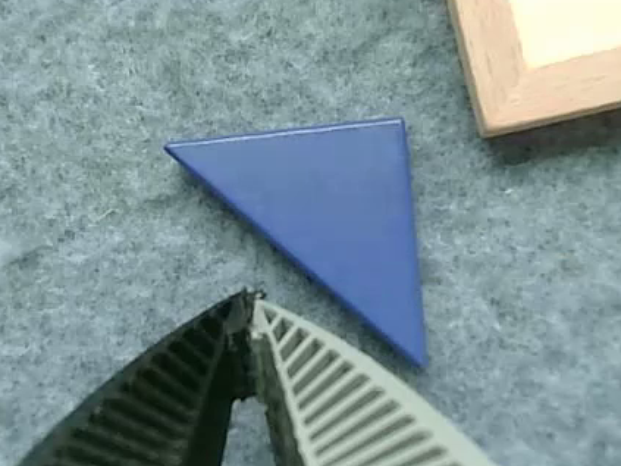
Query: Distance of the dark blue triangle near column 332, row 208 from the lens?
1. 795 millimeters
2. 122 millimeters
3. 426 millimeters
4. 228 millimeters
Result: 2.
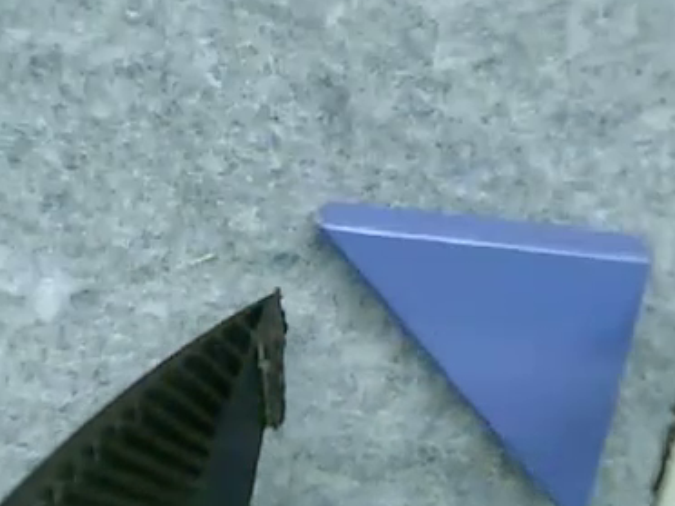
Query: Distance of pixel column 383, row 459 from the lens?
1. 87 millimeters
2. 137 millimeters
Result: 2.
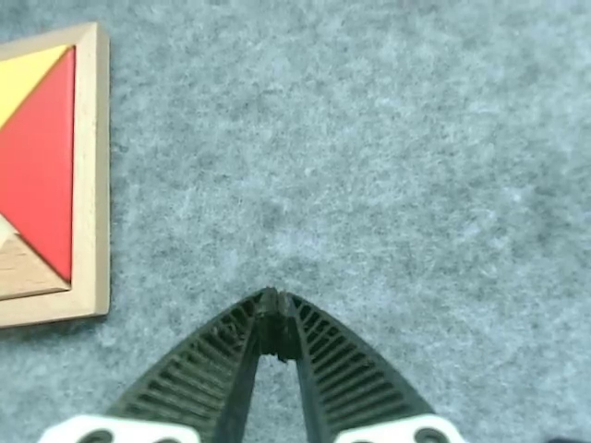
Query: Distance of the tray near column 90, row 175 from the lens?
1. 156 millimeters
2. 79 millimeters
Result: 1.
